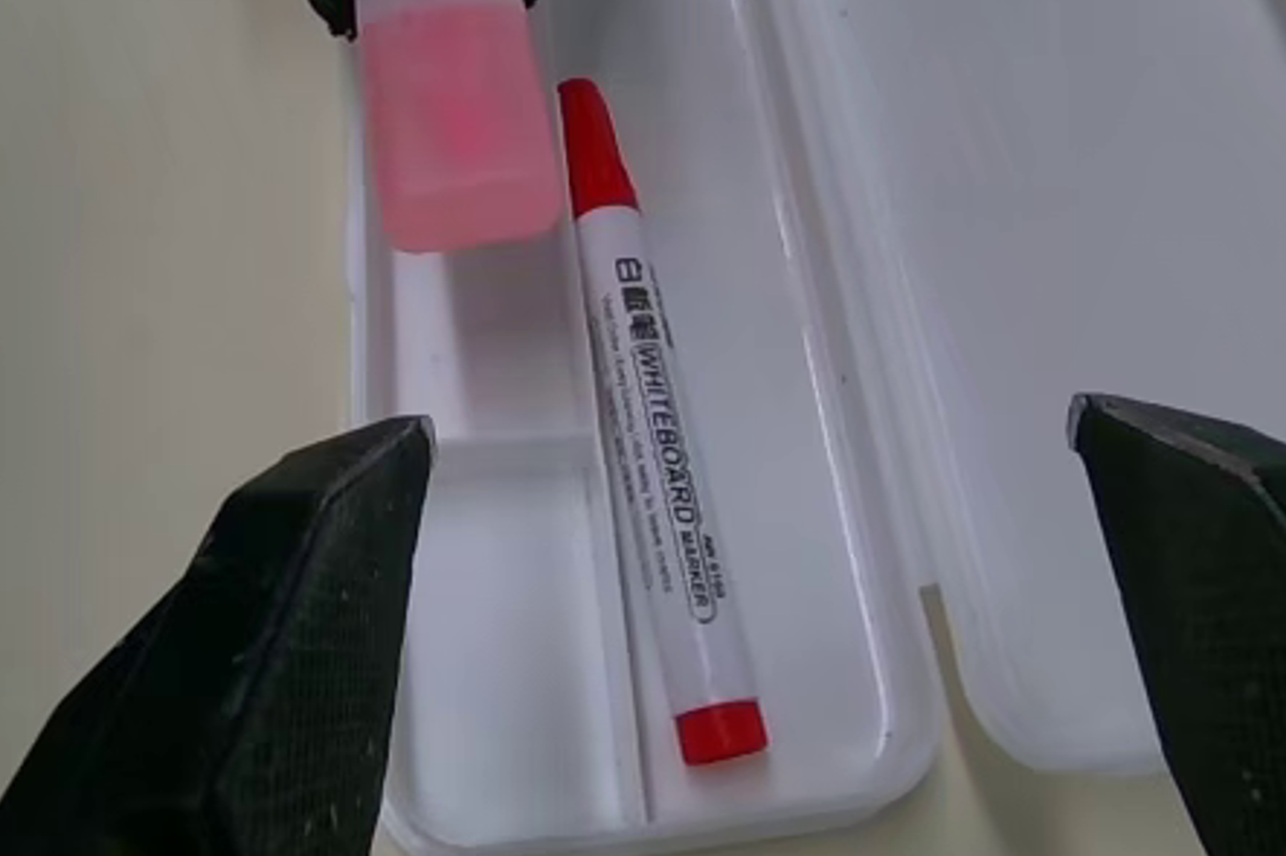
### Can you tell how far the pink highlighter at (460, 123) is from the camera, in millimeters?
176

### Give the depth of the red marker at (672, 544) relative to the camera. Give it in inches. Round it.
7

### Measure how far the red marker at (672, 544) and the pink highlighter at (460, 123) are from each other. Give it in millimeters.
73

